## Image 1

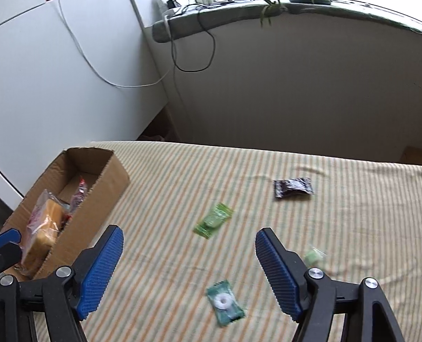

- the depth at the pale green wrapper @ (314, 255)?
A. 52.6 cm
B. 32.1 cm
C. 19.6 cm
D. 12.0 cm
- C
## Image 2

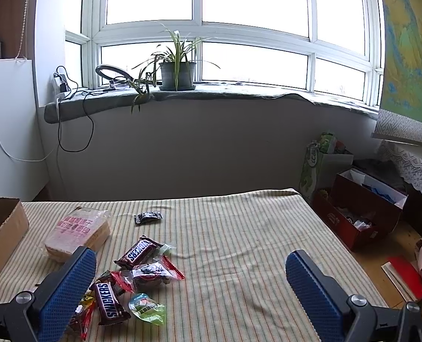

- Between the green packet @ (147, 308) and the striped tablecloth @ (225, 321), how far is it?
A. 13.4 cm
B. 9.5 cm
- B
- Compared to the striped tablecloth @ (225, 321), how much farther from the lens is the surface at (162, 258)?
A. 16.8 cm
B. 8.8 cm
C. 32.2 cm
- B
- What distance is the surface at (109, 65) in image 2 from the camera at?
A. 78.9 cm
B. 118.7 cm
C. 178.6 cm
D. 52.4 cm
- B
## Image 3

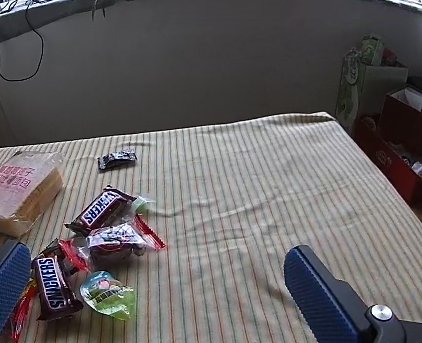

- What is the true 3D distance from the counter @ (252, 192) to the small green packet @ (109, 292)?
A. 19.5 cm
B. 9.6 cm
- A
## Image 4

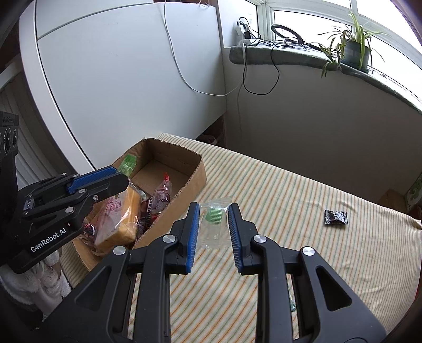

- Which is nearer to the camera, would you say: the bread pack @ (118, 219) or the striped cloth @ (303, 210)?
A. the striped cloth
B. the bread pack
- B
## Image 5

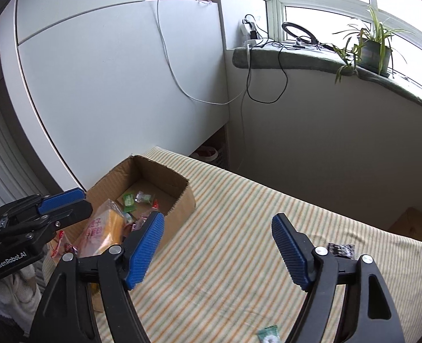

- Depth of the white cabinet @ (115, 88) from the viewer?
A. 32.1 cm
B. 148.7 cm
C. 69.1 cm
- A
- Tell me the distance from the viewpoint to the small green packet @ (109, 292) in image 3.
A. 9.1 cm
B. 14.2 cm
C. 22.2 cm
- C
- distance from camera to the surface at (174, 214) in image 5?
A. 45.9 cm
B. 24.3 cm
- B
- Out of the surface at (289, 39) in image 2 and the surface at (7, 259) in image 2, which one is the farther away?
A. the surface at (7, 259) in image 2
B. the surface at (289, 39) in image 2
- B
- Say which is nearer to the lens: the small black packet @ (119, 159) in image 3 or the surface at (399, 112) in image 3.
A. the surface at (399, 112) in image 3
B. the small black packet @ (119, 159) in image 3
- B
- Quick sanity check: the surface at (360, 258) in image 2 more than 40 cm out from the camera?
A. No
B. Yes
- B
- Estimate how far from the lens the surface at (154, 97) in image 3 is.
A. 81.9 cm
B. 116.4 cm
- A
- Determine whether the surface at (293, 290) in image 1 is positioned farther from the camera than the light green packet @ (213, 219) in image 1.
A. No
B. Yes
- A
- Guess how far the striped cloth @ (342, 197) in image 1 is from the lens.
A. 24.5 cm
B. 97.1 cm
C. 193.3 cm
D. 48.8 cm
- A
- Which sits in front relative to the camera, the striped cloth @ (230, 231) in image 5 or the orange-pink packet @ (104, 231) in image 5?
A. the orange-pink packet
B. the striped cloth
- A
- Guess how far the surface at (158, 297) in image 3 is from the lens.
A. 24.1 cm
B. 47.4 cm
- A
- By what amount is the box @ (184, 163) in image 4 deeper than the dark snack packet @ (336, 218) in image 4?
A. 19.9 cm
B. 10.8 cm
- B
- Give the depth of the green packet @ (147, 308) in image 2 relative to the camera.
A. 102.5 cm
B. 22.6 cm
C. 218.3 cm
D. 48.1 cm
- B
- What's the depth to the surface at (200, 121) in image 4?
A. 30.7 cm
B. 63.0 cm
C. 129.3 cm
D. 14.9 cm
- B
